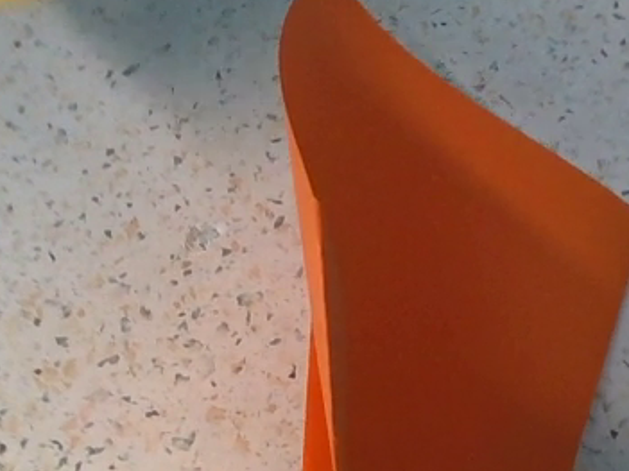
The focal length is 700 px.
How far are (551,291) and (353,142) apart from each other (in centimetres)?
6.3

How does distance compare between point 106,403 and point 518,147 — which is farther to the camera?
point 518,147

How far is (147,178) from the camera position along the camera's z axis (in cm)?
18.7

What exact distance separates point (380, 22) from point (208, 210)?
0.08m

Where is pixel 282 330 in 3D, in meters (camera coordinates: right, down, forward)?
(-0.007, 0.022, 0.160)

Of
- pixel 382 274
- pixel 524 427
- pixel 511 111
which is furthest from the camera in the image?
pixel 511 111

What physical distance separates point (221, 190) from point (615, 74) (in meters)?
0.11

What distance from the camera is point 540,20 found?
19.8cm

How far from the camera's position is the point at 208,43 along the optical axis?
0.687 ft

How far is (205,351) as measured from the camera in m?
0.16

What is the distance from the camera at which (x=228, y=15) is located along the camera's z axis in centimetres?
21.5

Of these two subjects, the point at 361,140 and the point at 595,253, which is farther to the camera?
the point at 361,140

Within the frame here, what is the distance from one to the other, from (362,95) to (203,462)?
103mm

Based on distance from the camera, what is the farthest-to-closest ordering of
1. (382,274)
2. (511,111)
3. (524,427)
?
(511,111) > (382,274) > (524,427)

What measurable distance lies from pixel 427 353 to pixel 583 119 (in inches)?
2.99

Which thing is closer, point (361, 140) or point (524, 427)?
point (524, 427)

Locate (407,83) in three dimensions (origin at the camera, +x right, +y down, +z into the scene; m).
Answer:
(0.025, -0.041, 0.192)

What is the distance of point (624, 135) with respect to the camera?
175 millimetres

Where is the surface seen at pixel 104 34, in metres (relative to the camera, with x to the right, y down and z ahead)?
(-0.064, -0.061, 0.217)

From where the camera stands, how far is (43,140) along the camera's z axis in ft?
0.65

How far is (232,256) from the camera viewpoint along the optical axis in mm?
171

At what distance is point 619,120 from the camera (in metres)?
0.18
